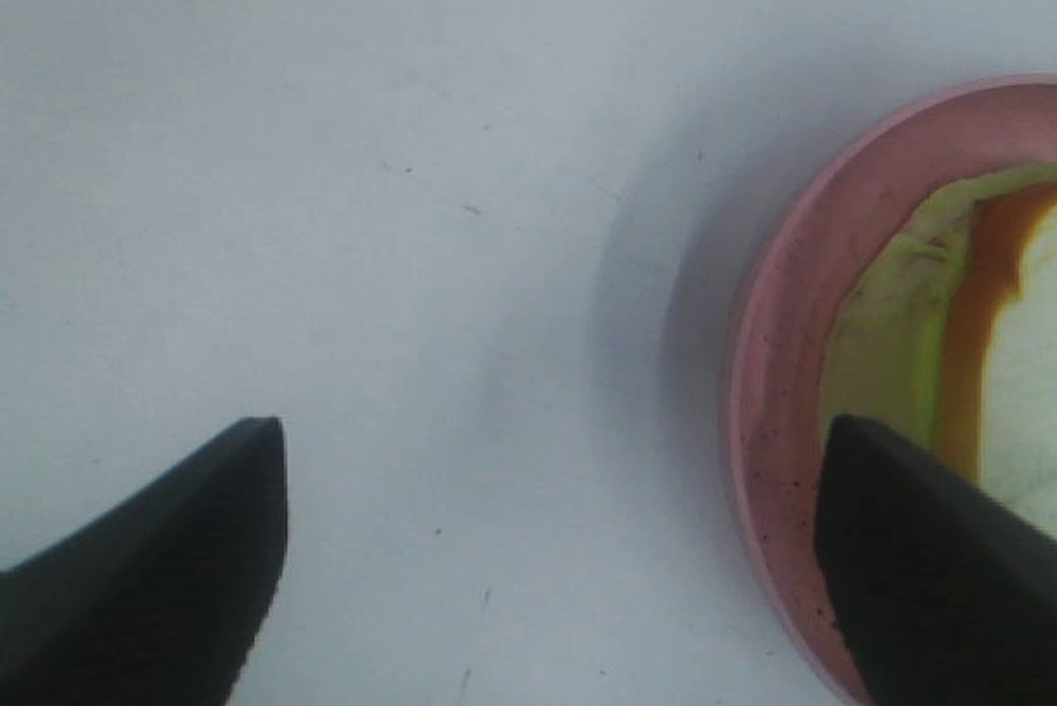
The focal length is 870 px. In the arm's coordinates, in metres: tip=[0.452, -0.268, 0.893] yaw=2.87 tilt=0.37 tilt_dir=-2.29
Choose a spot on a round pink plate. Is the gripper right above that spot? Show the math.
Round pink plate: at (996, 122)
Where the gripper would land: (463, 342)
Offset right in the image ≈ 0.164 m
Offset up in the image ≈ 0.070 m
Image right, in the arm's axes = (cos(yaw), sin(yaw)) = (cos(2.87), sin(2.87)) = (-0.963, 0.268)
Image up, in the arm's axes = (-sin(yaw), cos(yaw)) = (-0.268, -0.963)
Move = offset right * image right + offset up * image up = 0.164 * (-0.963, 0.268) + 0.070 * (-0.268, -0.963) = (-0.177, -0.023) m
Target = tip + move = (0.452, -0.268) + (-0.177, -0.023) = (0.275, -0.291) m
Length of the move = sqrt((-0.177)^2 + (-0.023)^2) = 0.178 m
Lined up (within 0.02 m)? 0.178 >= 0.02, so no
